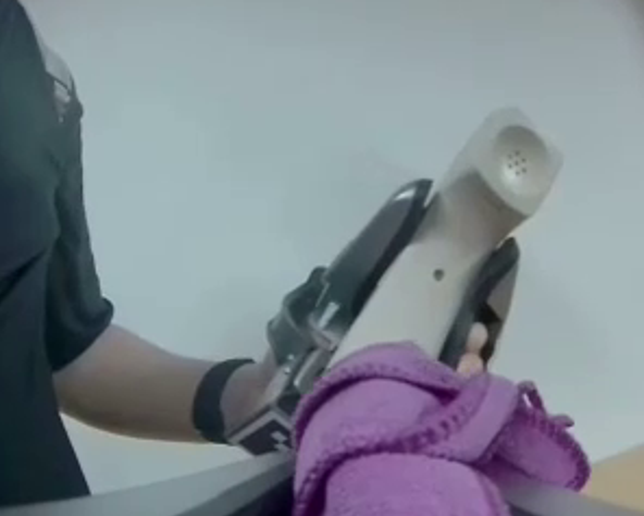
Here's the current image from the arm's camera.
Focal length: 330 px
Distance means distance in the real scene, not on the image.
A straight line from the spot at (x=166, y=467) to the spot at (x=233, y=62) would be 89.7cm long.
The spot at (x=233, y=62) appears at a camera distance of 71.9cm.
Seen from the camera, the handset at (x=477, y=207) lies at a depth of 15.6cm.
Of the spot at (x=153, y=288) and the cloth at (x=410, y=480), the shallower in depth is the cloth at (x=410, y=480).
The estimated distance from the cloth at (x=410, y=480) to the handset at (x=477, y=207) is 13.7cm.
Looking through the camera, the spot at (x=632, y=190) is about 63.6cm away.
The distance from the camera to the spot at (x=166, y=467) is 58.5cm.
